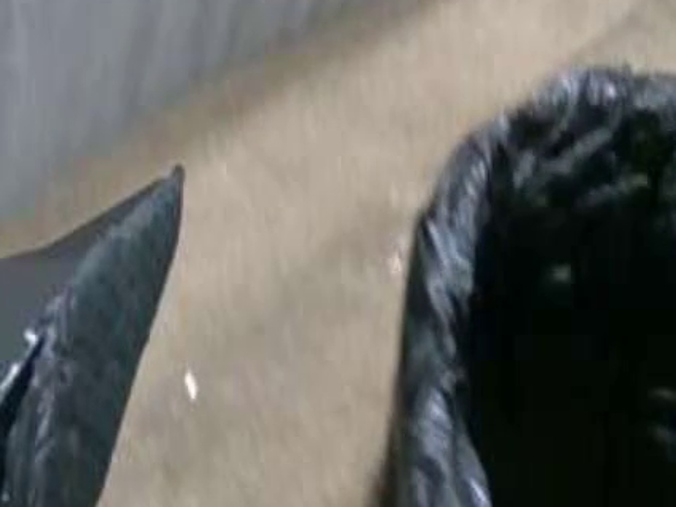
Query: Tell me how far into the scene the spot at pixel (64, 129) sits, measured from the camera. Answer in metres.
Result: about 0.544 m
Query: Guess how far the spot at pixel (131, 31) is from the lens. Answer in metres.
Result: about 0.543 m
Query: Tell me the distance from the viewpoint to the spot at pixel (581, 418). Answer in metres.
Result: about 0.399 m
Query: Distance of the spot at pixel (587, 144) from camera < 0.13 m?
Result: nope
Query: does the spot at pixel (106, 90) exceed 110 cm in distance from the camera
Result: nope
